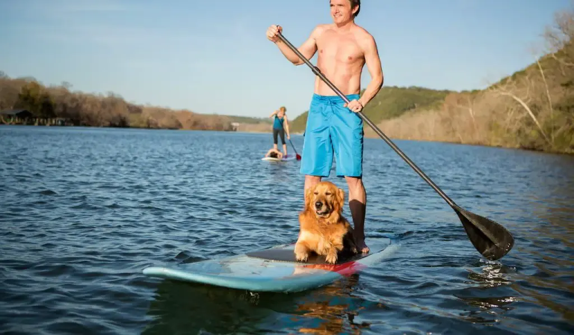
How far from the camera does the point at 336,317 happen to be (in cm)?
470

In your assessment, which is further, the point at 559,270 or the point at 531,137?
the point at 531,137

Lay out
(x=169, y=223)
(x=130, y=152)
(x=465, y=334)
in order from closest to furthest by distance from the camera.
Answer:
1. (x=465, y=334)
2. (x=169, y=223)
3. (x=130, y=152)

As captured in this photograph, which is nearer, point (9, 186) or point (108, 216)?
point (108, 216)

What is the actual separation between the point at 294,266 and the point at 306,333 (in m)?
1.45

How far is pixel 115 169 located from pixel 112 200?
8633 mm

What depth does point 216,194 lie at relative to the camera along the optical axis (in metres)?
13.6

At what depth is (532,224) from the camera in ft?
33.6

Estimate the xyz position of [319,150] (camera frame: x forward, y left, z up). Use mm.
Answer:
(6605, -413, 219)

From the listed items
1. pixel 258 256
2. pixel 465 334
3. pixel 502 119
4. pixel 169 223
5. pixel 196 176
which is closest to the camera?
pixel 465 334

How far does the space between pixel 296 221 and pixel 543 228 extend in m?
4.59

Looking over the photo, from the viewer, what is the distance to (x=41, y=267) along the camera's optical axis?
5816 millimetres

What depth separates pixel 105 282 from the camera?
212 inches

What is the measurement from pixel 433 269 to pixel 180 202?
22.1ft

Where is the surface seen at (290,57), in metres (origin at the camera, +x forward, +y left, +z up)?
(7.00, -0.04, 1.46)

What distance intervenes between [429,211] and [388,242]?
455 centimetres

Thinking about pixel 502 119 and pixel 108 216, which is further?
pixel 502 119

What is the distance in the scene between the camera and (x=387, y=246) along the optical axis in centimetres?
742

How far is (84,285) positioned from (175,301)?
1.10 meters

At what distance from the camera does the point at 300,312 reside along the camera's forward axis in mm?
4785

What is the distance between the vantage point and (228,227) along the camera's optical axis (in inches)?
352

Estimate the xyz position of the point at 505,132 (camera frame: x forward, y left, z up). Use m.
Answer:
(65.31, -27.16, 4.39)

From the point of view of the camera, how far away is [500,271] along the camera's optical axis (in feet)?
21.2
